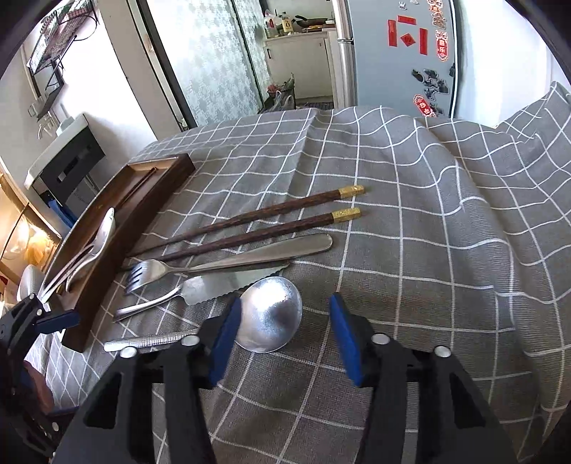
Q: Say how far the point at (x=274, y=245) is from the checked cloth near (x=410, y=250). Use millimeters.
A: Roughly 101 mm.
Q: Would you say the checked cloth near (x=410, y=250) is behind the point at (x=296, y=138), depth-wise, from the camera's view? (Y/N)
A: N.
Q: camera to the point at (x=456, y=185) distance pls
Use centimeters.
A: Roughly 12.1 cm.
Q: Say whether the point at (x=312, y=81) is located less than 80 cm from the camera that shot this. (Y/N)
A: N.
